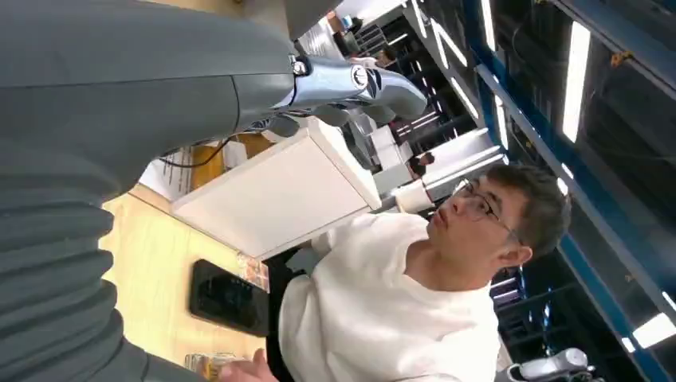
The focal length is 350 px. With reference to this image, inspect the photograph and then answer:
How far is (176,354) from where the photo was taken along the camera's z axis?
375 mm
